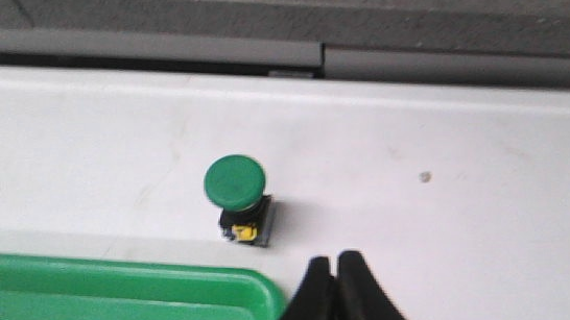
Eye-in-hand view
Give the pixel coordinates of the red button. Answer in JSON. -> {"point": null}
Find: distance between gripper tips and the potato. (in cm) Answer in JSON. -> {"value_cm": null}
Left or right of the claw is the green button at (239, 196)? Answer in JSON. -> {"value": "left"}
